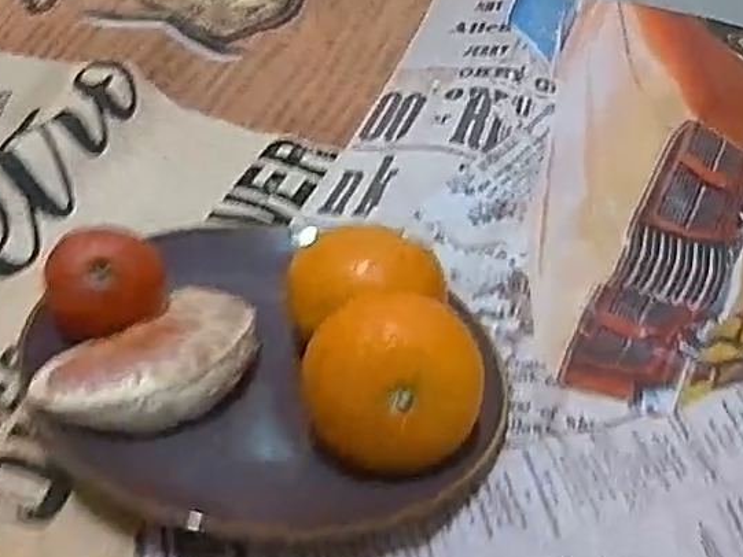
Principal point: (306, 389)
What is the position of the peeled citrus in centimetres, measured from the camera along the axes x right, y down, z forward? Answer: (-4.9, -0.6, 31.0)
